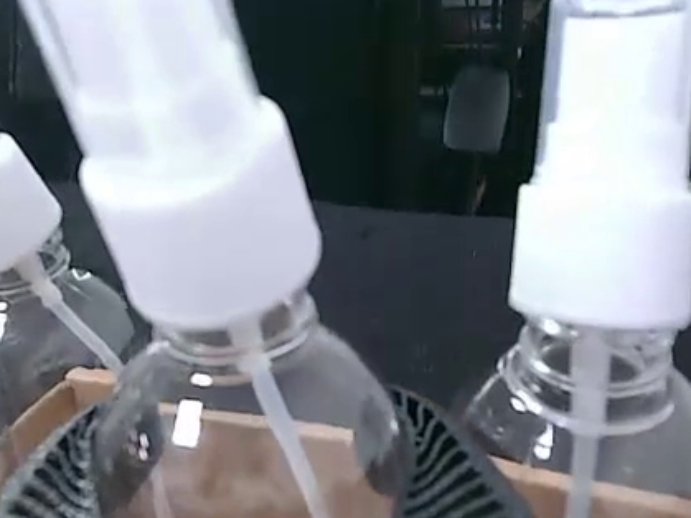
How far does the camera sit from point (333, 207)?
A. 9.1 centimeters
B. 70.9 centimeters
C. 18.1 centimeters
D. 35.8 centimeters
D.
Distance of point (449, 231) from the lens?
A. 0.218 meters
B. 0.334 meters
B.
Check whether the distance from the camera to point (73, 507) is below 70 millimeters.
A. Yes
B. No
B.
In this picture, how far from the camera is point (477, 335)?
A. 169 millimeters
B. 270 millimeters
B.
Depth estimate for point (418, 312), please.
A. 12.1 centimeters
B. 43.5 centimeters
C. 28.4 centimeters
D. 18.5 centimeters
C.
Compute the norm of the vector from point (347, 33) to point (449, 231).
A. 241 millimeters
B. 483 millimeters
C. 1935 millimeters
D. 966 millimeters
A.
